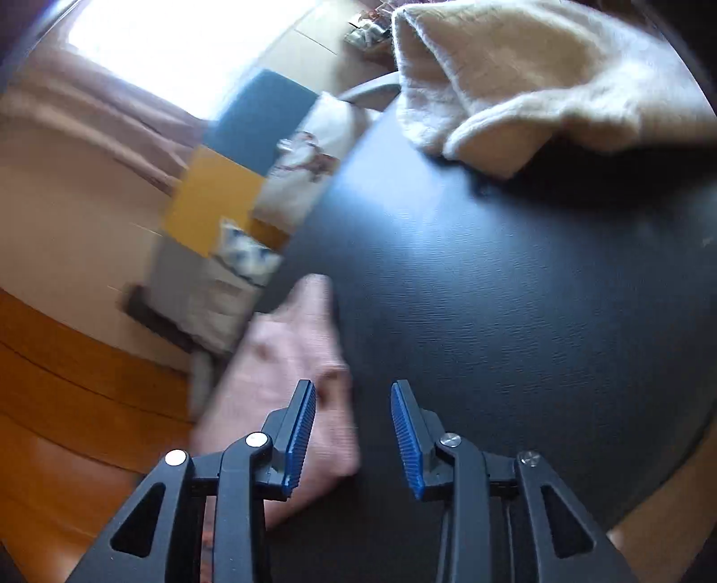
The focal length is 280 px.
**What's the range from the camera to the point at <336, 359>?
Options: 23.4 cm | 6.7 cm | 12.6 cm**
23.4 cm

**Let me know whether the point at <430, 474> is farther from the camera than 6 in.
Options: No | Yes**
No

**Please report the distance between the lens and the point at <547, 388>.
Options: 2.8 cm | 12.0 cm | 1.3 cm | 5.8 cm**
12.0 cm

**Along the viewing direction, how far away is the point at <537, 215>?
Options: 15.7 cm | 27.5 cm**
15.7 cm

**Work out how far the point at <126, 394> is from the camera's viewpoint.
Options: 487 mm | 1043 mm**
1043 mm

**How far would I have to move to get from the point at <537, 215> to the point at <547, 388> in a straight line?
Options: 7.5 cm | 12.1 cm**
12.1 cm

